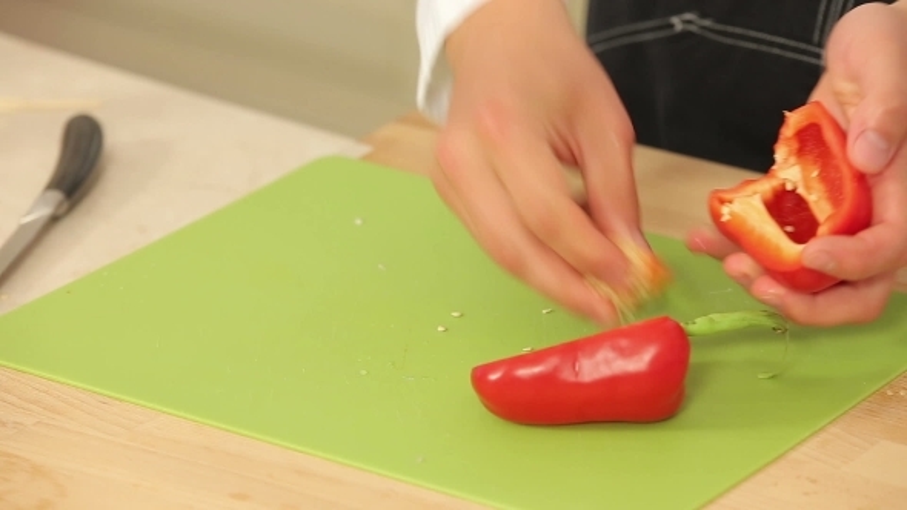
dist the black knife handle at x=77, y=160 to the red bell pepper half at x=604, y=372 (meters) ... 0.48
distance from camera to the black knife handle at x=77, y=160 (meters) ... 1.47
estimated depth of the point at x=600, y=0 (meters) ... 1.61
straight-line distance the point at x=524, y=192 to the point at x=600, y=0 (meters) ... 0.44
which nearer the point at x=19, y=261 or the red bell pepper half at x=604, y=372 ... red bell pepper half at x=604, y=372
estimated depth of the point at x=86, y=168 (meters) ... 1.47
